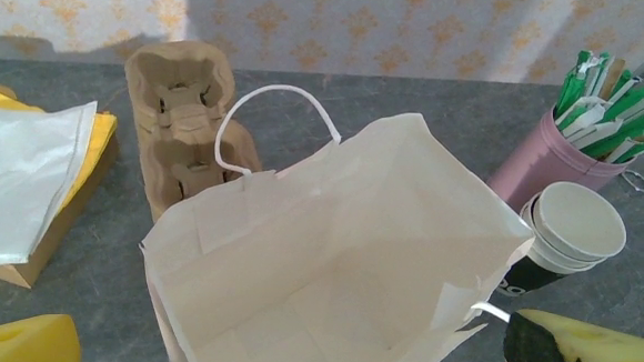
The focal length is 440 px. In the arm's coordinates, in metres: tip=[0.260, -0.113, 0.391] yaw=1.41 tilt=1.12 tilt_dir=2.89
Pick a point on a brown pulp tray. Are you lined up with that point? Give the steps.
Brown pulp tray: at (178, 123)
Spot straight below the gripper: below the picture
Error right in the picture ≈ -0.069 m
Error up in the picture ≈ 0.267 m
Picture right, in the arm's axes = (cos(yaw), sin(yaw)) = (cos(1.41), sin(1.41)) = (0.160, 0.987)
Picture up, in the arm's axes = (-sin(yaw), cos(yaw)) = (-0.987, 0.160)
Move = error right × picture right + error up × picture up = -0.069 × (0.160, 0.987) + 0.267 × (-0.987, 0.160) = (-0.275, -0.025) m
New position = tip + move = (0.260, -0.113) + (-0.275, -0.025) = (-0.015, -0.138) m
Distance to move = √((-0.275)² + (-0.025)²) = 0.276 m
Lined up (within 0.02 m)? 0.276 ≥ 0.02, so no
